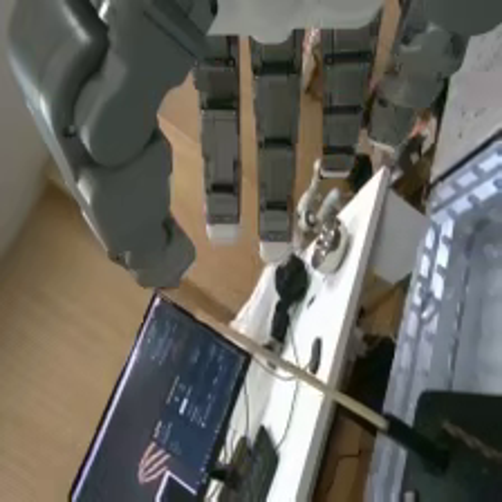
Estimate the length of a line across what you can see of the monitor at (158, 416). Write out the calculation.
True size ≈ 32.6 cm
Edge pixels: (113, 397), (222, 443)
Size in the image = √((222 - 113)² + (443 - 397)²) = 118 px
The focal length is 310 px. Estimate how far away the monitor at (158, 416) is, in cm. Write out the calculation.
Distance from the camera = focal length × true size / size in the image = 310 × 32.6 / 118 = 85.6 cm
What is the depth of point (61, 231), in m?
2.60
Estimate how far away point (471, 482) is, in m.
0.18
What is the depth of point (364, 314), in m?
2.06
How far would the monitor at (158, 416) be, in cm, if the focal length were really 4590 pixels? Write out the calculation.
Distance from the camera = focal length × true size / size in the image = 4590 × 32.6 / 118 = 1268.1 cm
